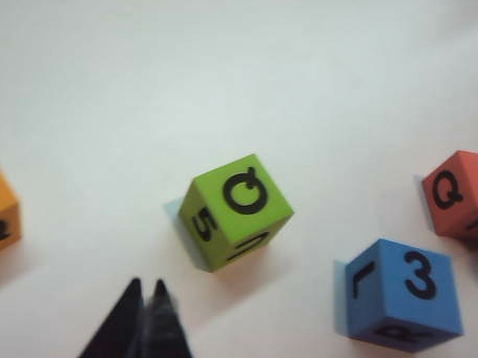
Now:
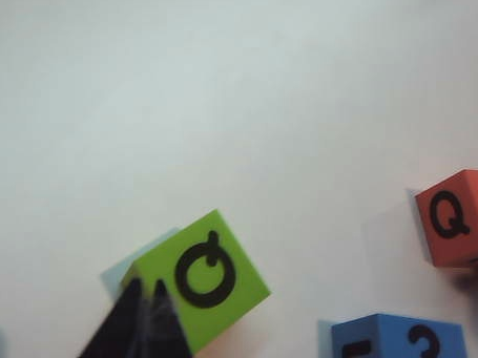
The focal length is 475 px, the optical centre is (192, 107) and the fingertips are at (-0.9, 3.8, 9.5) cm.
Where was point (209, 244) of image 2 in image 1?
[248, 175]
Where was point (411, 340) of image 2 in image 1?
[407, 260]
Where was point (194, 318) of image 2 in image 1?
[237, 220]
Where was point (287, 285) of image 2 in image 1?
[309, 228]
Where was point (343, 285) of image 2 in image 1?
[356, 237]
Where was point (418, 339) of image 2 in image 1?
[413, 260]
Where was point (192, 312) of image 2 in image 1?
[235, 215]
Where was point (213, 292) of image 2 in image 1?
[251, 205]
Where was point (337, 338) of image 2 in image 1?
[349, 272]
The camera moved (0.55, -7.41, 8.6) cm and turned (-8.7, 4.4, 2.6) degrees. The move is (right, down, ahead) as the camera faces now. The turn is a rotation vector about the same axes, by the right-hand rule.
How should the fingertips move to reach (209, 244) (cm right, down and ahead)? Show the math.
Match in image 1: (248, 175)
Lens distortion: small
Corrected for the turn = (248, 175) rotated by (8.7, -4.4, -2.6) degrees = (212, 100)
Shift in y = 100 - 244 = -144 px
Pixels from centre = 100 - 107 = -7 px
Depth = (focal length * move down - pixels from centre * move ahead) / shift = (475 * (-7.41) - (-7) * 8.6) / (-144) = (-3519.75 - (-60.2)) / (-144) = -3459.55 / (-144) = 24.0 cm
Right of the camera = (x - centre x) * depth / focal length = (209 - 192) * 24.0 / 475 = 0.9 cm
Down from the camera = (y - centre y) * depth / focal length = (244 - 107) * 24.0 / 475 = 6.9 cm
Offset = (right, down, depth) - fingertips = (0.9, 6.9, 24.0) - (-0.9, 3.8, 9.5) = (1.8, 3.1, 14.5) cm
Between the fingers? no
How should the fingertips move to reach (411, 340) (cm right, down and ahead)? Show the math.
Match in image 1: (407, 260)
Lens distortion: small
Corrected for the turn = (407, 260) rotated by (8.7, -4.4, -2.6) degrees = (363, 172)
Shift in y = 172 - 340 = -168 px
Pixels from centre = 172 - 107 = 65 px
Depth = (focal length * move down - pixels from centre * move ahead) / shift = (475 * (-7.41) - 65 * 8.6) / (-168) = (-3519.75 - 559) / (-168) = -4078.75 / (-168) = 24.3 cm
Right of the camera ≈ 11.1 cm
Down from the camera ≈ 11.8 cm
Offset = (right, down, depth) - fingertips = (11.1, 11.8, 24.3) - (-0.9, 3.8, 9.5) = (12.0, 8.0, 14.8) cm
Between the fingers? no
